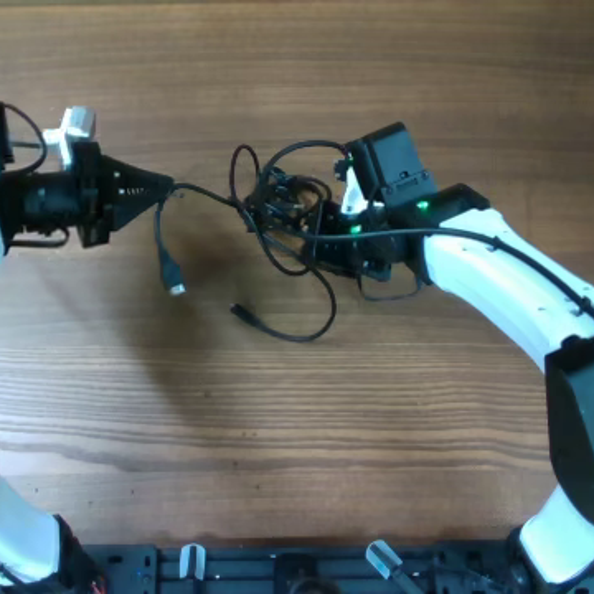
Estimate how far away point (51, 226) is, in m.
0.748
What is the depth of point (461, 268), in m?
0.586
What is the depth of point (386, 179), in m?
0.682
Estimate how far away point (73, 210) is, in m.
0.742
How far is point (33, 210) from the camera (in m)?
0.727
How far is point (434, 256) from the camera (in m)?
0.611
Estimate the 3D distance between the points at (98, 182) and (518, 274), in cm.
42.0
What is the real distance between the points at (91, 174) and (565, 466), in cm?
51.4
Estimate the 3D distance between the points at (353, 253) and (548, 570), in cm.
34.1
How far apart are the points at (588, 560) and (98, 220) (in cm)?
53.8
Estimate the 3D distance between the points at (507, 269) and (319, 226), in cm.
26.9
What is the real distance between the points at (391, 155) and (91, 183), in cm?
28.3
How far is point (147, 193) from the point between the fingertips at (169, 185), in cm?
3.1
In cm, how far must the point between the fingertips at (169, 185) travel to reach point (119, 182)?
5.2
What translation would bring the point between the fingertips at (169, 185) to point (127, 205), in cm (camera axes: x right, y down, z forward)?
-3.7, 2.6, -4.1
